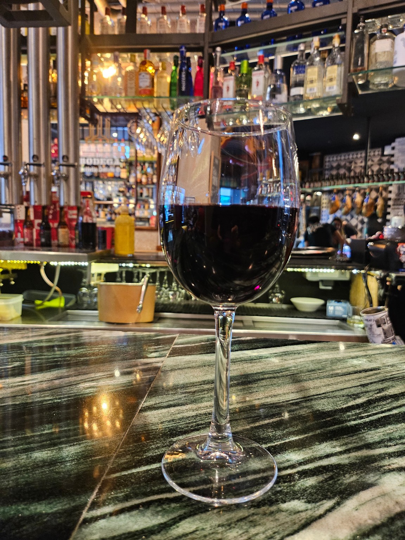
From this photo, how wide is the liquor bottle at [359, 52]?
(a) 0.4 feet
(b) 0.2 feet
b

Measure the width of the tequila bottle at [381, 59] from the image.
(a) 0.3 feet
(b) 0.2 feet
a

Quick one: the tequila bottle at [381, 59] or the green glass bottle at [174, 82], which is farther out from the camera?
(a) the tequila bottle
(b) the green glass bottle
b

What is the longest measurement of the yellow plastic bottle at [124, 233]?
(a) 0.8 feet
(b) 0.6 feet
a

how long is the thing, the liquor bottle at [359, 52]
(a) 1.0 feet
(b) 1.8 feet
a

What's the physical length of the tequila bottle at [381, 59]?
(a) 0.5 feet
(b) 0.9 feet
b

